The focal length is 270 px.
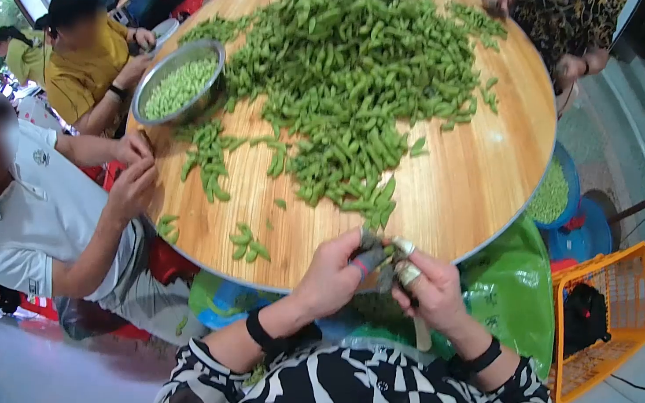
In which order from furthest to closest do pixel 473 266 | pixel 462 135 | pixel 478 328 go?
pixel 473 266, pixel 462 135, pixel 478 328

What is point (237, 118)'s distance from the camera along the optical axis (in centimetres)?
50.7

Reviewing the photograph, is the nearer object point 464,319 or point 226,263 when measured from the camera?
point 464,319

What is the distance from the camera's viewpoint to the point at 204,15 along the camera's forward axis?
70.8cm

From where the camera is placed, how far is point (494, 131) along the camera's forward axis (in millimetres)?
421

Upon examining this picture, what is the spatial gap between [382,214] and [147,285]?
2.272 ft

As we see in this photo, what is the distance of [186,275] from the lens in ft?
2.761

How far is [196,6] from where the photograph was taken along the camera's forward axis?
1.428 metres

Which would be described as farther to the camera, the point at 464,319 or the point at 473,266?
the point at 473,266

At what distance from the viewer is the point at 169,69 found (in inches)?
21.03

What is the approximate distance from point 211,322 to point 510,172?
648mm

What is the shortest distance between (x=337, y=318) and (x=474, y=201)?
302 mm

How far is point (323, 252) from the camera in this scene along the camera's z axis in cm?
29.6

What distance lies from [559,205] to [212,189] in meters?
1.057

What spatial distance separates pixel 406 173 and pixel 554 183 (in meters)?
0.761

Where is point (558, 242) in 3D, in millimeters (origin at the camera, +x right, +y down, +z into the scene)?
(1067, 199, 869)

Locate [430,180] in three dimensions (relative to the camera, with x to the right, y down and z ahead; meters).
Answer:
(0.174, -0.034, 0.413)

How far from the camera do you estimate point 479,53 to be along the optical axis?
49.1 cm

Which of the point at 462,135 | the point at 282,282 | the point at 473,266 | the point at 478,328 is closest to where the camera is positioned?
the point at 478,328

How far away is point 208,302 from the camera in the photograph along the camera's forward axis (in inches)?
20.01

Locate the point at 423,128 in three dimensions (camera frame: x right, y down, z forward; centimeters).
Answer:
(17.8, -13.0, 44.5)

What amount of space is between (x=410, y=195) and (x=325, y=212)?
0.136 meters
